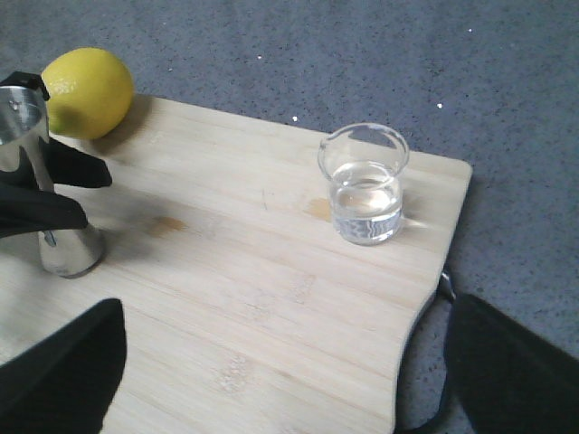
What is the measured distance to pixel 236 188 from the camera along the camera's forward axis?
316 mm

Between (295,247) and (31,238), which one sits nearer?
(295,247)

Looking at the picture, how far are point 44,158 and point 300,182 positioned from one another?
0.156 metres

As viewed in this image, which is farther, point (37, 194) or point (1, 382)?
point (37, 194)

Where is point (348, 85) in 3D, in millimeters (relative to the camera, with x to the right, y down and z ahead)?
(49, -108, 394)

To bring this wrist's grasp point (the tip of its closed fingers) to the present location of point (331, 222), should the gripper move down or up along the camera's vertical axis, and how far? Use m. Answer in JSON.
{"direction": "up", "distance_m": 0.022}

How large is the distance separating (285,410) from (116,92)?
26.4 centimetres

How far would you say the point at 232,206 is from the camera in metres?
0.306

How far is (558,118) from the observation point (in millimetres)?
332

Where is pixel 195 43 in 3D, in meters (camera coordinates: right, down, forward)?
(-0.103, -0.174, 0.473)

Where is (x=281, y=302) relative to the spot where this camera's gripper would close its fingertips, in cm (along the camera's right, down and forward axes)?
(-0.7, 2.3, 13.9)

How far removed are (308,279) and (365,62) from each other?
0.237 metres

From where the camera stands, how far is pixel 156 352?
24.9 cm

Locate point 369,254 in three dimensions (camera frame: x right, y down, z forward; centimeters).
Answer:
(4.6, 2.8, 26.6)

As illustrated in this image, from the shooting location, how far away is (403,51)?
16.22 inches

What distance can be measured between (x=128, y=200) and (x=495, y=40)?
343 millimetres

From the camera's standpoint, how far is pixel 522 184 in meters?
0.301

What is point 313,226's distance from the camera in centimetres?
28.5

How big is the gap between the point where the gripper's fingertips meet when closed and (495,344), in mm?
48

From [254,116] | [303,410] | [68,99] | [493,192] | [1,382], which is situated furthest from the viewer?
[254,116]

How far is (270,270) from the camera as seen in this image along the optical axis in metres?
0.270

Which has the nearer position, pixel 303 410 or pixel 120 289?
pixel 303 410

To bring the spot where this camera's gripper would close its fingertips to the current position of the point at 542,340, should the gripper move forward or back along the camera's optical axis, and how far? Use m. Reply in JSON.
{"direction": "back", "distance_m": 0.027}

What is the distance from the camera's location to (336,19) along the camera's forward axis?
46.1 cm

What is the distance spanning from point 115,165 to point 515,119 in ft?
1.016

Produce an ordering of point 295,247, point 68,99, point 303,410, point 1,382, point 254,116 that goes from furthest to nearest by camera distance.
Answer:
point 254,116 → point 68,99 → point 295,247 → point 303,410 → point 1,382

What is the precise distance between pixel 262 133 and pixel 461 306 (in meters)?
0.257
